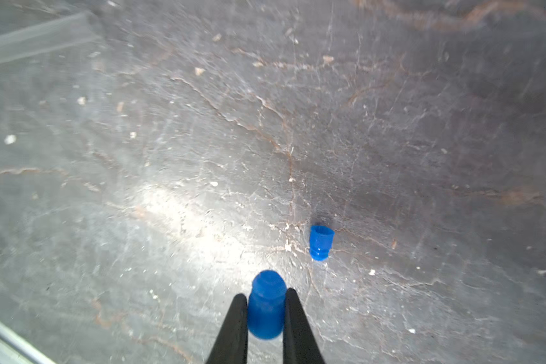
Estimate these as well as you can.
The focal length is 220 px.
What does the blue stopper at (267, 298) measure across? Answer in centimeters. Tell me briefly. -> Close to 1.5 centimeters.
